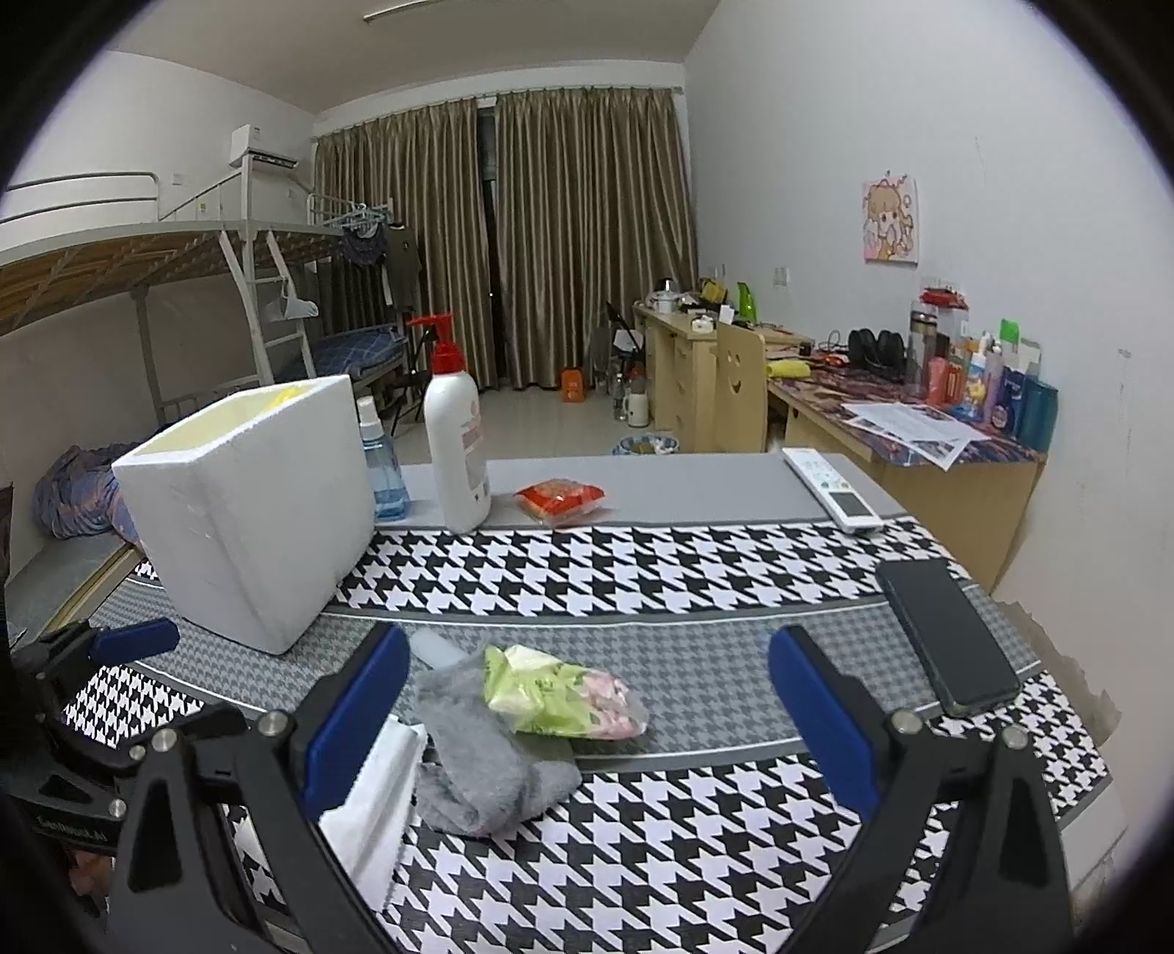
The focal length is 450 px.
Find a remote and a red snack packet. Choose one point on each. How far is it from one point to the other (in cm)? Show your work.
Remote: at (829, 487), depth ≈ 43.6 cm
Red snack packet: at (560, 500), depth ≈ 41.9 cm
Offset across the image ≈ 28.6 cm
Depth offset = 43.6 - 41.9 = 1.7 cm
Total distance = √(offset across the image² + depth offset²) = √(28.6² + 1.7²) = 28.7 cm
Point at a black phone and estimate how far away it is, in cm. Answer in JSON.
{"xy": [946, 638], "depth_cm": 23.6}
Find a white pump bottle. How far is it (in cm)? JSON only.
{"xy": [456, 439], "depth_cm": 37.7}
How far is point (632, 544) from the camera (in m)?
0.393
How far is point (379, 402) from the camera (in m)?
3.216
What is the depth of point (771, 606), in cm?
31.0
